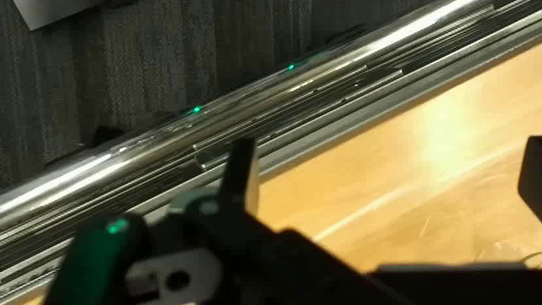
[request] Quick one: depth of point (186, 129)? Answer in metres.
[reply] 0.332 m
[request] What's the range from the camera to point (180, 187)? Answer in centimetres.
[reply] 35.1 cm
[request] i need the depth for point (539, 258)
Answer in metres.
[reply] 0.418 m
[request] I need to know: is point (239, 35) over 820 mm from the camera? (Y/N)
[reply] Y
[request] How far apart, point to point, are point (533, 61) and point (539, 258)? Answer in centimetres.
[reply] 17.8 cm
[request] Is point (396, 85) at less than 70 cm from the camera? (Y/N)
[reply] Y
